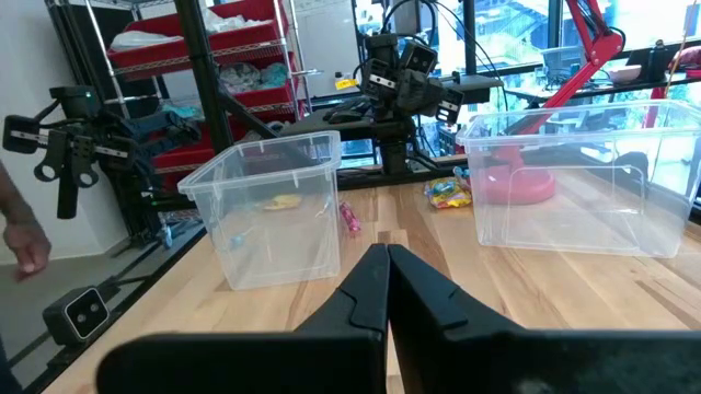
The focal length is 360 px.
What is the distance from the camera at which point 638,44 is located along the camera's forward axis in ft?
8.250

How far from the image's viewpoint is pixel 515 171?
0.407 metres

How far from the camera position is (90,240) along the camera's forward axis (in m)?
2.480

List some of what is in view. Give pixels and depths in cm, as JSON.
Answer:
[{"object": "red-pink stick", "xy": [351, 217], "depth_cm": 60.9}]

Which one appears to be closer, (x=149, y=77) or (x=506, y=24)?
(x=149, y=77)

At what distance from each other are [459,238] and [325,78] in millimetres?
2664

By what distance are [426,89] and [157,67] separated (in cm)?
234.3

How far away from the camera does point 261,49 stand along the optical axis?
225.7 centimetres

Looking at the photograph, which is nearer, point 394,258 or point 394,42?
point 394,258

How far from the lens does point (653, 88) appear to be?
234.2 centimetres

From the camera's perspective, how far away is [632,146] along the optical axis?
35.0 cm

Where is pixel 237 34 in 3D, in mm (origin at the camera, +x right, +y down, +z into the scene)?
(-757, -1026, 2223)

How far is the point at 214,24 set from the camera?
2261 mm

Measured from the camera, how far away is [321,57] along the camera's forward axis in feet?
9.404

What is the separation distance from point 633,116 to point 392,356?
459 mm

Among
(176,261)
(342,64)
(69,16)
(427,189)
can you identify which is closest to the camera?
(176,261)

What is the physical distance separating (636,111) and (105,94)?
2.776 meters

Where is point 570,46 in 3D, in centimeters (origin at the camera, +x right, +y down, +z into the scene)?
(174.2, -124.2, 289.4)
